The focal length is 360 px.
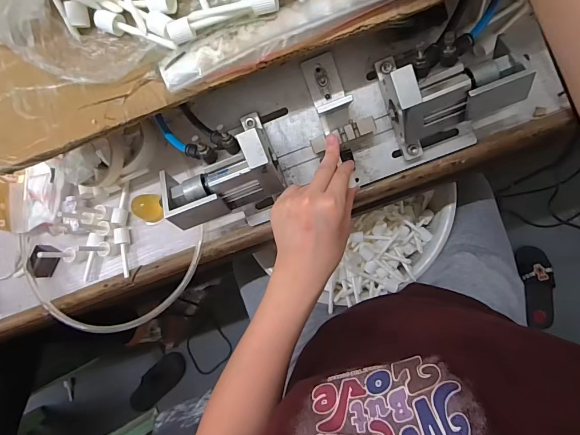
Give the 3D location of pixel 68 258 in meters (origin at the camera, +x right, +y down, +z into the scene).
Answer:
(-0.290, 0.053, 0.484)

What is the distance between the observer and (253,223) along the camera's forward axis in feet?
1.45

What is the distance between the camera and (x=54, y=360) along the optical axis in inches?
38.11

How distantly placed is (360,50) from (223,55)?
0.511ft

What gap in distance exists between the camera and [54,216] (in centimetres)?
49.3

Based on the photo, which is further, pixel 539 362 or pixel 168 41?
pixel 168 41

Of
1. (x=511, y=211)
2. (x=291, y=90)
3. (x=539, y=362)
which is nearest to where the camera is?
(x=539, y=362)

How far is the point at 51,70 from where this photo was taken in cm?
34.7

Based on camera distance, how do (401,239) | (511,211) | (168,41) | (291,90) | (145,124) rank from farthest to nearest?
(511,211), (401,239), (145,124), (291,90), (168,41)

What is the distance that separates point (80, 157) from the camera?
453 mm

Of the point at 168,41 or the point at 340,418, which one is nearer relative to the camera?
the point at 340,418

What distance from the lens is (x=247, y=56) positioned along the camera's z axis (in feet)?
1.04

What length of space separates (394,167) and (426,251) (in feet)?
0.76

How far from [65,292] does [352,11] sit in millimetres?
494

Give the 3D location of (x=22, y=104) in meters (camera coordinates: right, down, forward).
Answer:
(-0.272, -0.116, 0.379)

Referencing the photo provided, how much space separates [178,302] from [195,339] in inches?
5.92

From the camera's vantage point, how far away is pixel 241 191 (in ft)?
1.28

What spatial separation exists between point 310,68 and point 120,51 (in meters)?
0.19

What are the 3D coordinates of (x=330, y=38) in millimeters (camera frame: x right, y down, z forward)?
(36, -158, 316)

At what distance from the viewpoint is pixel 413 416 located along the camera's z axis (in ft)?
0.80

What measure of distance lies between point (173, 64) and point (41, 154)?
16.7 cm

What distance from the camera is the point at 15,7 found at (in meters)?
0.32

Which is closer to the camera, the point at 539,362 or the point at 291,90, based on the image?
the point at 539,362
